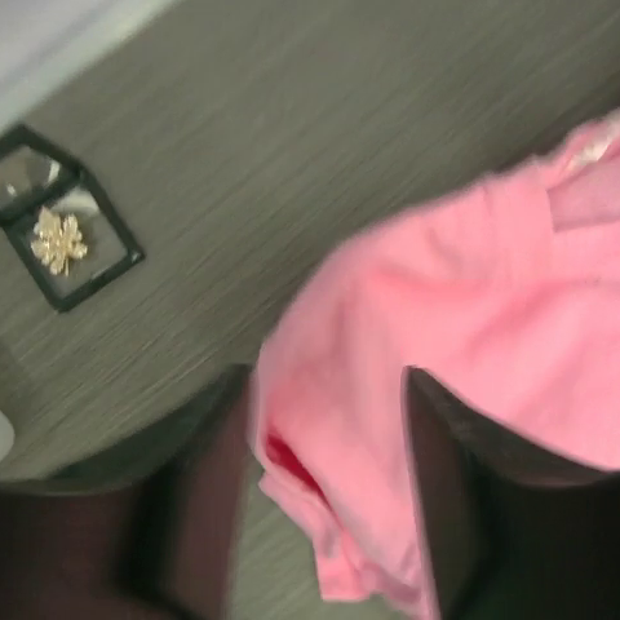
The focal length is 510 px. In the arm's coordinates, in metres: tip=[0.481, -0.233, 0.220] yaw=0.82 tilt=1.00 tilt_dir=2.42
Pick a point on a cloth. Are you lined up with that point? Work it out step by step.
Cloth: at (572, 291)
Where the gripper would land if lowered vertically: (339, 374)
Error right in the picture ≈ 0.126 m
Error up in the picture ≈ 0.045 m
Picture right, in the arm's axes = (cos(yaw), sin(yaw)) = (cos(0.82), sin(0.82)) = (0.682, 0.731)
Picture up, in the arm's axes = (-sin(yaw), cos(yaw)) = (-0.731, 0.682)
Move = error right × picture right + error up × picture up = 0.126 × (0.682, 0.731) + 0.045 × (-0.731, 0.682) = (0.053, 0.123) m
Goal = tip + move = (0.481, -0.233) + (0.053, 0.123) = (0.534, -0.110) m
Distance to move = √(0.053² + 0.123²) = 0.134 m
Lined up (within 0.02 m)? 0.134 ≥ 0.02, so no
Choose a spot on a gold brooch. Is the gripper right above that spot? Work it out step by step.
Gold brooch: at (58, 244)
Where the gripper would land if lowered vertically: (339, 374)
Error right in the picture ≈ -0.187 m
Error up in the picture ≈ 0.084 m
Picture right, in the arm's axes = (cos(yaw), sin(yaw)) = (cos(0.82), sin(0.82)) = (0.682, 0.731)
Picture up, in the arm's axes = (-sin(yaw), cos(yaw)) = (-0.731, 0.682)
Move = error right × picture right + error up × picture up = -0.187 × (0.682, 0.731) + 0.084 × (-0.731, 0.682) = (-0.189, -0.079) m
Goal = tip + move = (0.481, -0.233) + (-0.189, -0.079) = (0.292, -0.312) m
Distance to move = √((-0.189)² + (-0.079)²) = 0.205 m
Lined up (within 0.02 m)? 0.205 ≥ 0.02, so no
